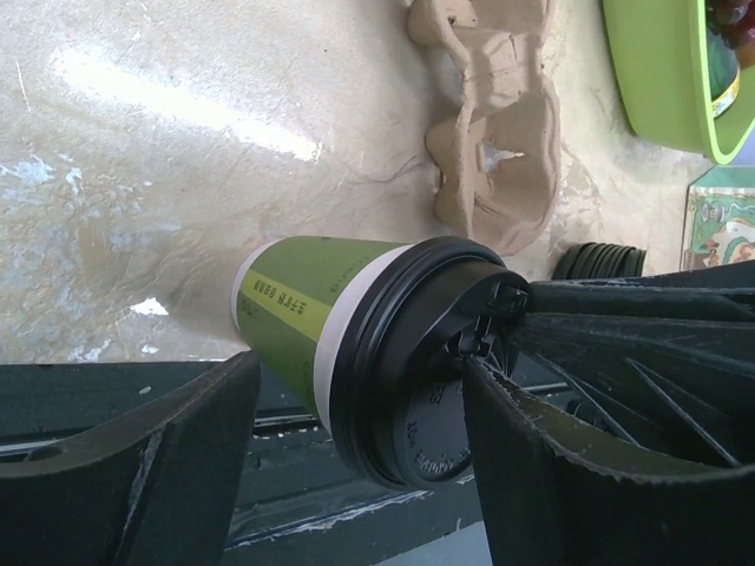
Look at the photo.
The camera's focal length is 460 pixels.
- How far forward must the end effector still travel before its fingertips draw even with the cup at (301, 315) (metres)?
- 0.016 m
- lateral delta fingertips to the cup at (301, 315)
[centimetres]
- 2.0 cm left
